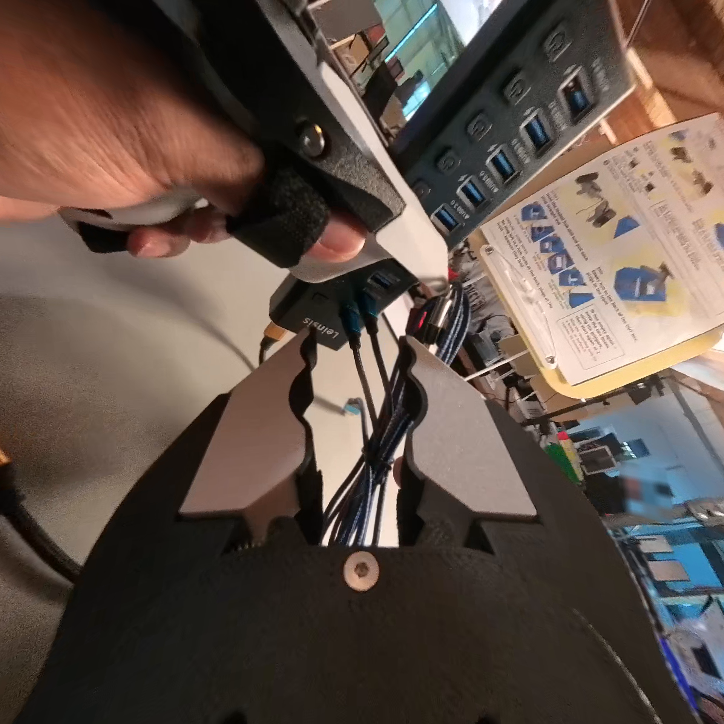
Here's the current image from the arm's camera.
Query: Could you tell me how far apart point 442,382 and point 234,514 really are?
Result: ~7.1 cm
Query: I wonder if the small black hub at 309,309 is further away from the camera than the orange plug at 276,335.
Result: No.
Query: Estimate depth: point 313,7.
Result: About 204.2 cm from the camera.
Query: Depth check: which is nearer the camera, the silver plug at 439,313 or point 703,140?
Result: Looks like the silver plug at 439,313.
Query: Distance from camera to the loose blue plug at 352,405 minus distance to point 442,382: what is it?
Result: 17.1 cm.
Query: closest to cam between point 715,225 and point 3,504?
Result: Point 3,504 is the nearer one.
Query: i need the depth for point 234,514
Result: 6.2 cm, roughly.
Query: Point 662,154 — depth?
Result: Its depth is about 43.7 cm.
